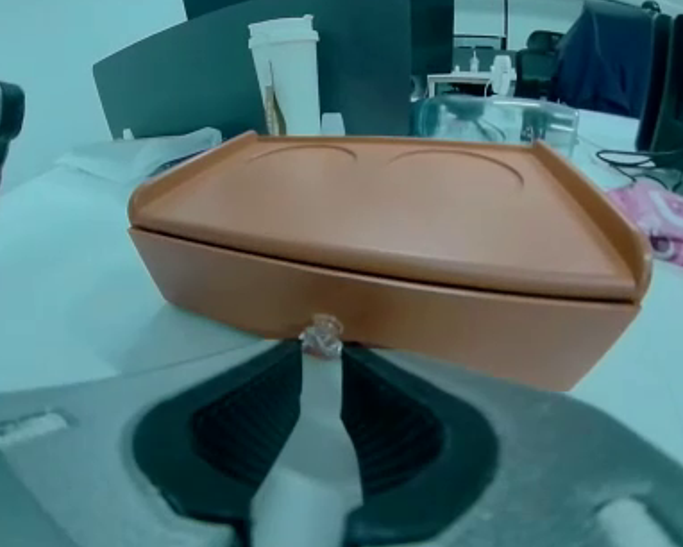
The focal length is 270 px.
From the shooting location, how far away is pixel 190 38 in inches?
12.89

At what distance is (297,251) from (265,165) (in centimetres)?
8.0

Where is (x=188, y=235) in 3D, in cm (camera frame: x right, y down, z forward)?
(-7.6, -1.6, 12.2)

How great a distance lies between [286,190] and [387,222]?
5.6cm

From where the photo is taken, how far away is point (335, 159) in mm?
155

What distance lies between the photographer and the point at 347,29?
0.277 meters

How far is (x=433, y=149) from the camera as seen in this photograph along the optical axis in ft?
0.541

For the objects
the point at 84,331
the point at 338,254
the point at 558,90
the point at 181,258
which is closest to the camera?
the point at 338,254

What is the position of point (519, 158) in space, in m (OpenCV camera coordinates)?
(0.122, -0.071, 0.154)

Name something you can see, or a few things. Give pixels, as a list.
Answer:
- small clear knob (324,333)

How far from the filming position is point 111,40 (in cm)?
82.2

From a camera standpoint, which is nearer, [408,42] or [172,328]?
[172,328]

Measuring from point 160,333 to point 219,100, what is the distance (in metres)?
0.453

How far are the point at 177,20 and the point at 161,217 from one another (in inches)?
82.58

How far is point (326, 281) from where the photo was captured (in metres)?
0.115

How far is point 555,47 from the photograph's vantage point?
125.3 cm

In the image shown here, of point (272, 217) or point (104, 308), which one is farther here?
point (104, 308)

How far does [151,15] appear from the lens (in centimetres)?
91.0
